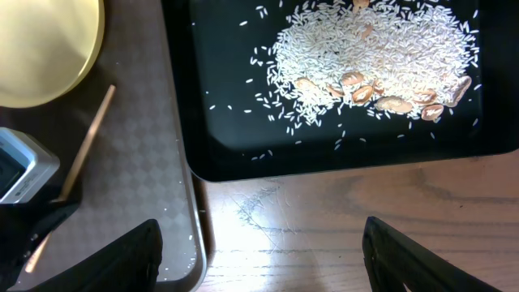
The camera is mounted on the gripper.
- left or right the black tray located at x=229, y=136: left
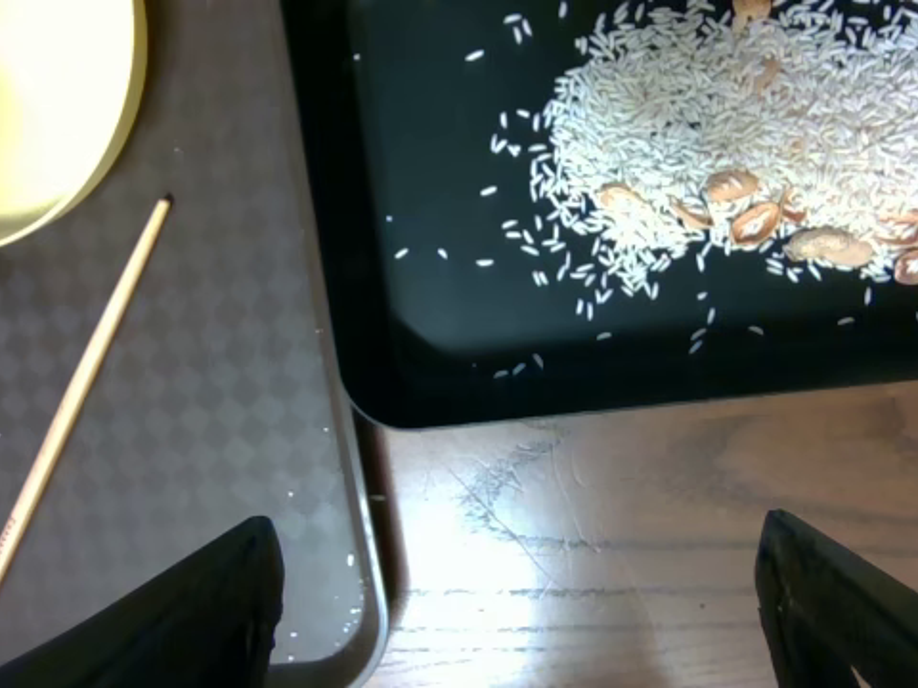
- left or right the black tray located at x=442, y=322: left
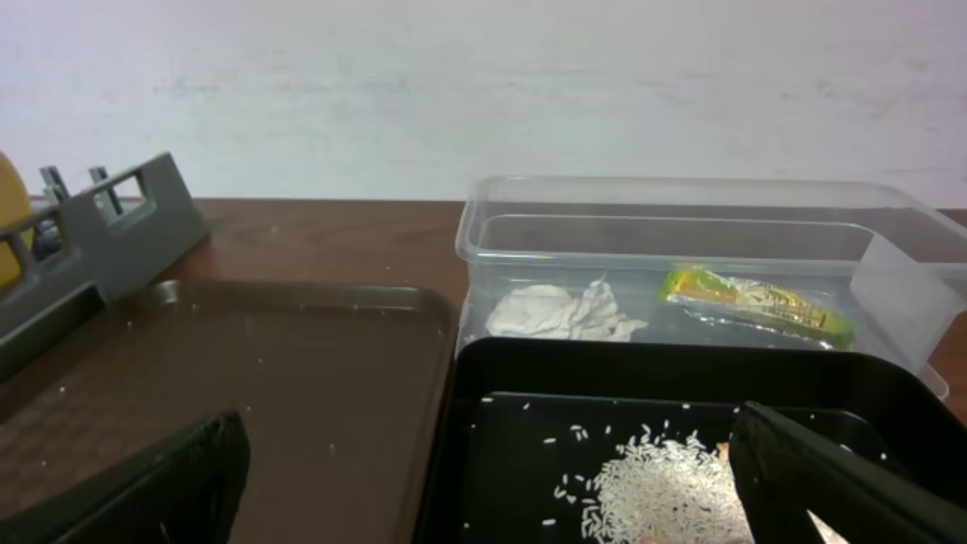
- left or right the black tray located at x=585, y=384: right
